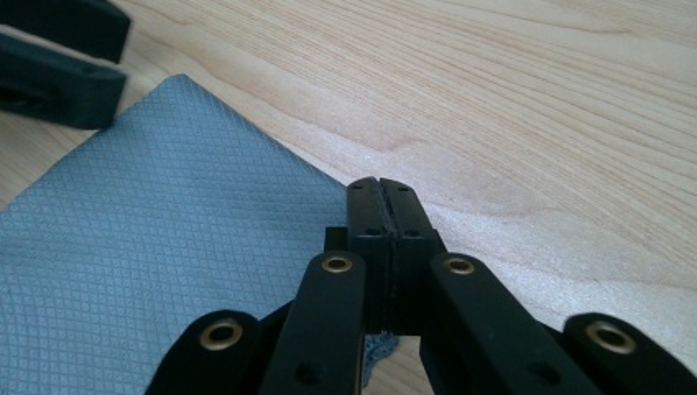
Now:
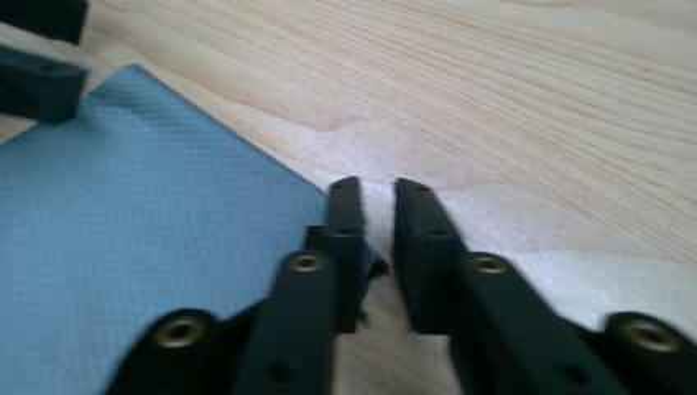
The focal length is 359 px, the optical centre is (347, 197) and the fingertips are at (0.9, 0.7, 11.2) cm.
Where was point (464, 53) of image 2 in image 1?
[521, 79]
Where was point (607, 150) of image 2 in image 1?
[668, 183]
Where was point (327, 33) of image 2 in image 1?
[385, 53]
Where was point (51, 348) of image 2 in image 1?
[120, 358]
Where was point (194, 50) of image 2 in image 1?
[254, 65]
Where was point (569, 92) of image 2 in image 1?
[627, 122]
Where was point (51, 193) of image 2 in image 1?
[108, 203]
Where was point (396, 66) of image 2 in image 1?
[454, 89]
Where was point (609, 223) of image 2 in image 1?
[671, 256]
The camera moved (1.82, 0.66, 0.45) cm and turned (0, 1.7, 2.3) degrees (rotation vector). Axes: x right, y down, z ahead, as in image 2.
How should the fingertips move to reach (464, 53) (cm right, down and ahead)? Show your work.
Same point in image 1: (521, 79)
Lens distortion: small
With the camera's turn undone = (521, 79) rotated by (0, -1.7, -2.3) degrees = (503, 74)
Disparity in x = 503 - 464 = 39 px
Pixels from centre = 503 - 347 = 156 px
Depth = (focal length · move right - pixels from centre · move ahead) / disparity = (359 · 1.82 - 156 · 0.45) / 39 = (653.38 - 70.2) / 39 = 583.18 / 39 = 15.0 cm
Right of the camera = (x - centre x) · depth / focal length = (464 - 347) · 15.0 / 359 = 4.9 cm
Down from the camera = (y - centre y) · depth / focal length = (53 - 197) · 15.0 / 359 = -6.0 cm
From the fingertips = (right, down, depth) - fingertips = (4.9, -6.0, 15.0) - (0.9, 0.7, 11.2) = (4.0, -6.7, 3.8) cm
Between the fingers? no
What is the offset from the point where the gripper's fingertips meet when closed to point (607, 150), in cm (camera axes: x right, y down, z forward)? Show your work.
Same point in image 1: (668, 183)
Lens distortion: small
With the camera's turn undone = (668, 183) rotated by (0, -1.7, -2.3) degrees = (649, 171)
Disparity in x = 649 - 607 = 42 px
Pixels from centre = 649 - 347 = 302 px
Depth = (focal length · move right - pixels from centre · move ahead) / disparity = (359 · 1.82 - 302 · 0.45) / 42 = (653.38 - 135.9) / 42 = 517.48 / 42 = 12.3 cm
Right of the camera = (x - centre x) · depth / focal length = (607 - 347) · 12.3 / 359 = 8.9 cm
Down from the camera = (y - centre y) · depth / focal length = (150 - 197) · 12.3 / 359 = -1.6 cm
From the fingertips = (right, down, depth) - fingertips = (8.9, -1.6, 12.3) - (0.9, 0.7, 11.2) = (8.0, -2.3, 1.1) cm
Between the fingers? no
